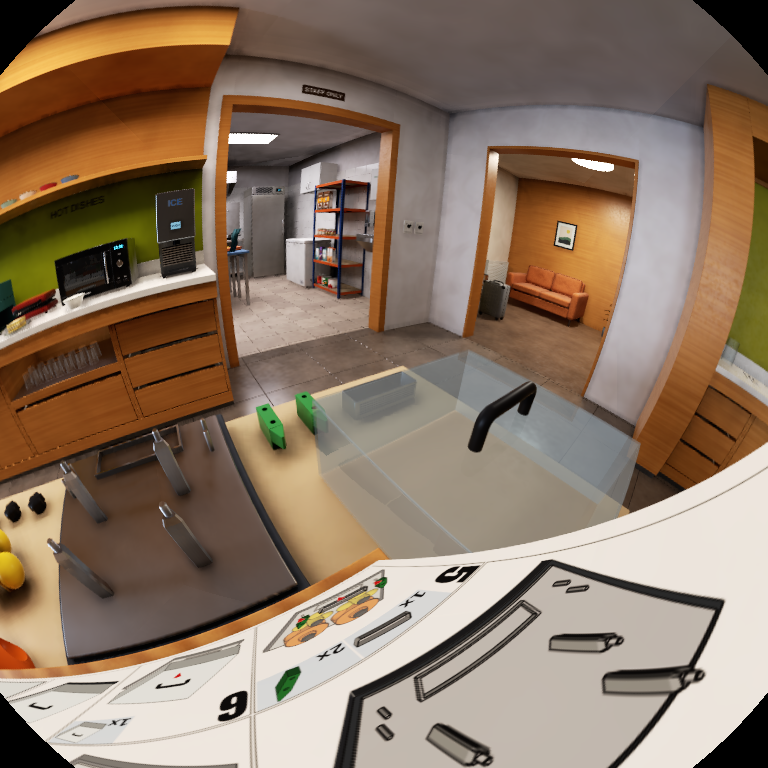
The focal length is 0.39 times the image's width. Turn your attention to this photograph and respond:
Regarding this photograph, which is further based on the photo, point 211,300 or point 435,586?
point 211,300

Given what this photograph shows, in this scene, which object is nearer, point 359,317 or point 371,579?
point 371,579

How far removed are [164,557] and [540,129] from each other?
3341 millimetres

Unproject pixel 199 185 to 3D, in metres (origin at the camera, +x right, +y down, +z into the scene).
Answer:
(-1.283, -1.380, 1.457)

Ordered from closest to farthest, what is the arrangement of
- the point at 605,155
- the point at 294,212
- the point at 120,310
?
1. the point at 120,310
2. the point at 605,155
3. the point at 294,212

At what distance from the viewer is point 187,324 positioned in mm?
1405

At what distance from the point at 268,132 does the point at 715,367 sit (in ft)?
17.750

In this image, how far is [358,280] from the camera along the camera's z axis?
14.910 ft

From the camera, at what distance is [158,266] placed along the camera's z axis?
1537 millimetres

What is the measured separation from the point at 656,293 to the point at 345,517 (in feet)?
8.518

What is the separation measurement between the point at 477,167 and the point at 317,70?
182.5 cm

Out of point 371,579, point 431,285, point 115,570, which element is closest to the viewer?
point 371,579

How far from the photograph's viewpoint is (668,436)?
1248 mm

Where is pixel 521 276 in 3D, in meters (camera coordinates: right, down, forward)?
(2.645, -2.068, 5.038)

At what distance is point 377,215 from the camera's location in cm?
263.2

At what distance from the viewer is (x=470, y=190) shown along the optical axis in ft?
8.384

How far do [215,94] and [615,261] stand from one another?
5931 millimetres

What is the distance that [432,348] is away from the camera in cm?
289.7

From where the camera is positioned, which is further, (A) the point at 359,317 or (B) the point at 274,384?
(A) the point at 359,317

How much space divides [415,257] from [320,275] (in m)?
2.236

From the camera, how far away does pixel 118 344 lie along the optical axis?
45.65 inches

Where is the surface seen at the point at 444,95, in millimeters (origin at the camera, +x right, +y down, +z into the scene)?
(585, -2791, 1861)

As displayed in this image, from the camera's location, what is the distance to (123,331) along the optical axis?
115.6 cm
